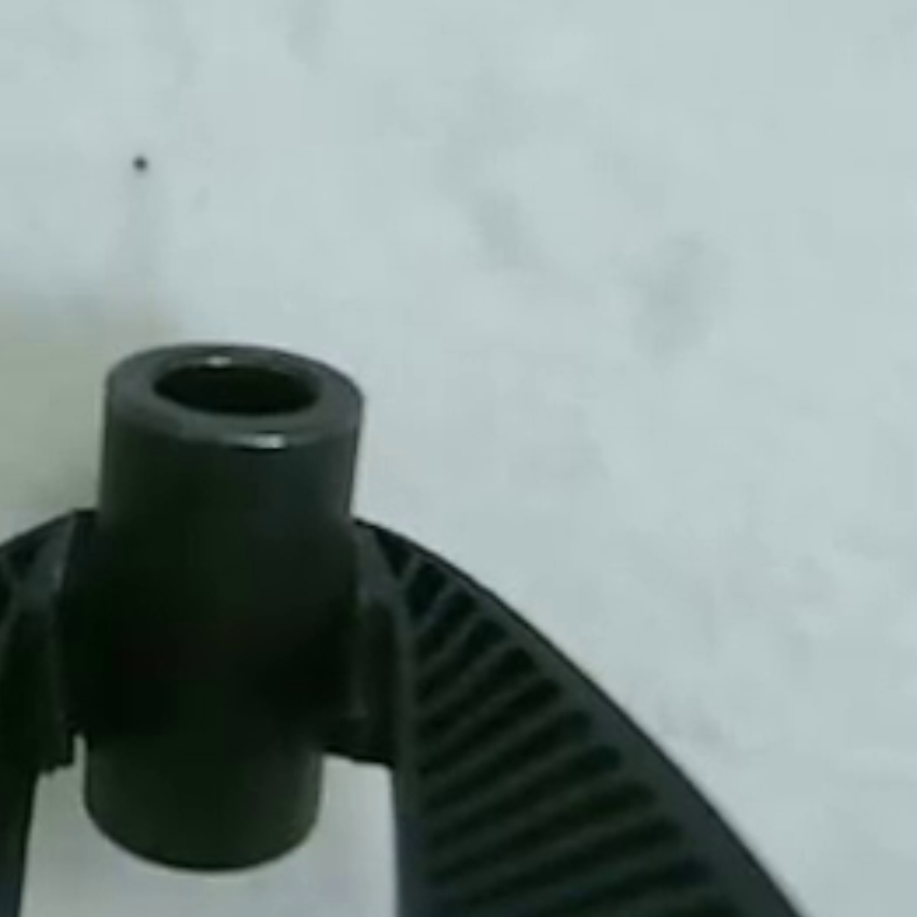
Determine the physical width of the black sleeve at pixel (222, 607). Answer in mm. 25 mm
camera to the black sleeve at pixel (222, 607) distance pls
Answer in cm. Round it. 11 cm
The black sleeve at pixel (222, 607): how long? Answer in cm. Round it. 4 cm
